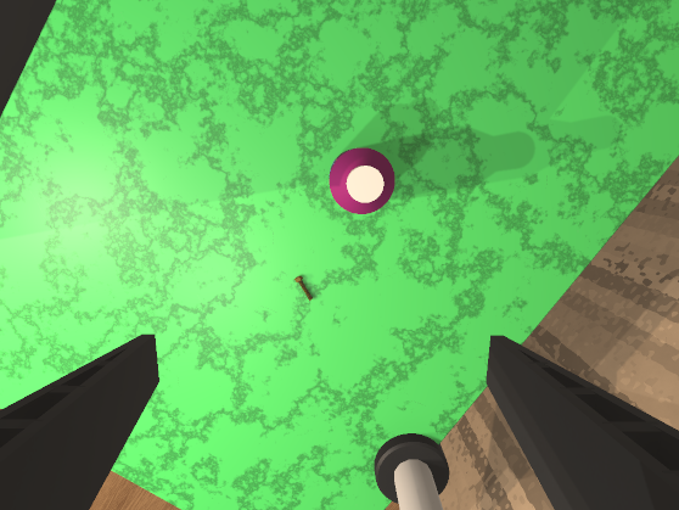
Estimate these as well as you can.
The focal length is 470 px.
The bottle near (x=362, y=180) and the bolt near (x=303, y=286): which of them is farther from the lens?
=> It's the bolt.
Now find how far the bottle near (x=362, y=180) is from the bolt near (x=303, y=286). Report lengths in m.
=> That's roughly 0.182 m.
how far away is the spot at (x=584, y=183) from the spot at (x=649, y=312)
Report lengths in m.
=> 0.358 m
